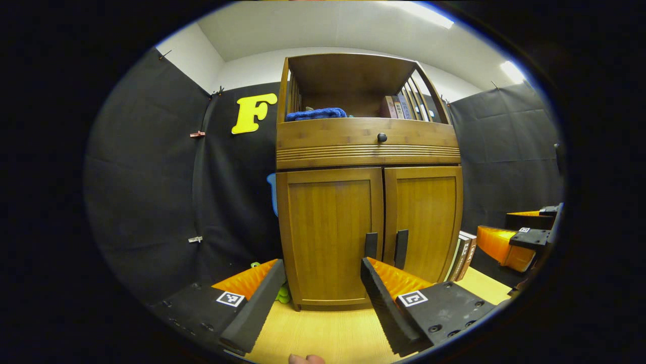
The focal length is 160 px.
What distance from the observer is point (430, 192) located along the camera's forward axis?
1.285ft

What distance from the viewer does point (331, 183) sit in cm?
41.5

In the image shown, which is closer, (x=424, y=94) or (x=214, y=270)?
(x=214, y=270)

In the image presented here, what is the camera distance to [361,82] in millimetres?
678

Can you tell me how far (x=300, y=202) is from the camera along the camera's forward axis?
1.376 feet

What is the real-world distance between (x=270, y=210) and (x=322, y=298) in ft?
1.94

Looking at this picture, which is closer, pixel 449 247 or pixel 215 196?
pixel 449 247

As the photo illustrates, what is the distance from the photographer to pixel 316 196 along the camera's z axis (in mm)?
417

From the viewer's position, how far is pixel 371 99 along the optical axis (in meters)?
0.81

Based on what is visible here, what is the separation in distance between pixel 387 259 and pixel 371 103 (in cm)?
89.4

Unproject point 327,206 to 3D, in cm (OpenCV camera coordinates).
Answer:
(1.4, 6.2, 41.5)

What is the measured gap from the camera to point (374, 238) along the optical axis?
1.199ft

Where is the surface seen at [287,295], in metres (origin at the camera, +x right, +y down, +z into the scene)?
(-0.143, 0.521, 0.516)

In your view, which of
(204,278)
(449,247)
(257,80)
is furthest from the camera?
(257,80)

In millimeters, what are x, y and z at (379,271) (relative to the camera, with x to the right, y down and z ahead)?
(49, 83, 113)

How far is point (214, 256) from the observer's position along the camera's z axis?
2.540ft

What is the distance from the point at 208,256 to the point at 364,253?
0.96 meters

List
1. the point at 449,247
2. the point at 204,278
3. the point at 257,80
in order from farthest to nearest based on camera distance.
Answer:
the point at 257,80, the point at 204,278, the point at 449,247

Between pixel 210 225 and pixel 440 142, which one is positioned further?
pixel 210 225

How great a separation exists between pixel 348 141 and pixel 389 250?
36.3 cm

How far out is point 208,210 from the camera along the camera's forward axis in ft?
2.61

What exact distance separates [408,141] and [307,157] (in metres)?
0.29

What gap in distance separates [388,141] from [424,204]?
0.23 m
